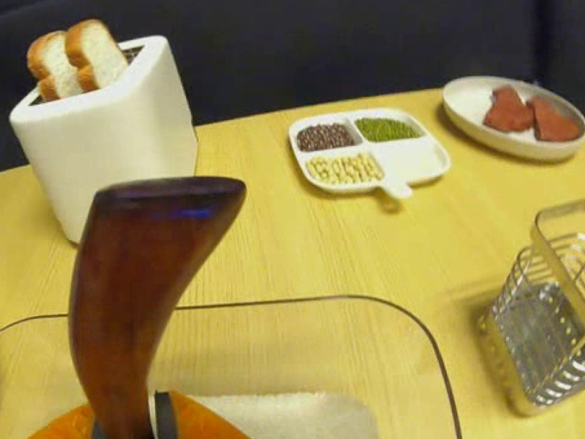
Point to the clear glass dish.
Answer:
(428, 363)

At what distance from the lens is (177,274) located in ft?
0.262

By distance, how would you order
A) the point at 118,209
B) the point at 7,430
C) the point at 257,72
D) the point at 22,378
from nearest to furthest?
the point at 118,209, the point at 7,430, the point at 22,378, the point at 257,72

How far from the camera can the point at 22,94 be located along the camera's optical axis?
0.524 m

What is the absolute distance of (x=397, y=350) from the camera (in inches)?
10.55

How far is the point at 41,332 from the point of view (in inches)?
11.06

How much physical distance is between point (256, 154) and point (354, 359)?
0.999 ft

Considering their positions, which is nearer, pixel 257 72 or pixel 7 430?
pixel 7 430

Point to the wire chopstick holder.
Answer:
(576, 300)

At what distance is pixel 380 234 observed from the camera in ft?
1.187

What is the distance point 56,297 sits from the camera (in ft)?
1.026

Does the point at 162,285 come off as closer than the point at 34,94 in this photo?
Yes

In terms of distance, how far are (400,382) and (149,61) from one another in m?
0.354

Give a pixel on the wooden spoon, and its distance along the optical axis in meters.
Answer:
(140,300), 0.079 meters

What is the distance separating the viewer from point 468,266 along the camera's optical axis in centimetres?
32.3

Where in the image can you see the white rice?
[311,429]

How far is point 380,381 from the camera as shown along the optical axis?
24.9 cm

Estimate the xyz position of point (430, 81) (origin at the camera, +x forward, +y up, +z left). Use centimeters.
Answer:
(71.2, 27.6, -28.2)

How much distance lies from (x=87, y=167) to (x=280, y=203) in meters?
0.188

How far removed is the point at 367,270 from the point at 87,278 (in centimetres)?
27.7

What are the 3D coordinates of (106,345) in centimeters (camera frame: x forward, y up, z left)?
(8.1, -3.2, 3.9)
